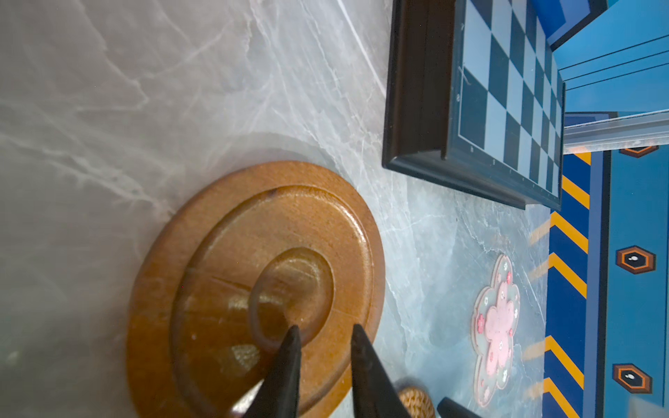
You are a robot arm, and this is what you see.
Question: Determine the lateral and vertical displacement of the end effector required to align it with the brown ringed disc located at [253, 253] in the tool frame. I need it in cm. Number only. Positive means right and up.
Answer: [-2.7, +3.4]

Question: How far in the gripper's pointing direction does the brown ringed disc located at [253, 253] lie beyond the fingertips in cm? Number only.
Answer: 0.7

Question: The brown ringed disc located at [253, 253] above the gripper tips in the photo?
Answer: yes

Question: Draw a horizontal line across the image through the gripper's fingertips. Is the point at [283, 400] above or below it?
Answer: below

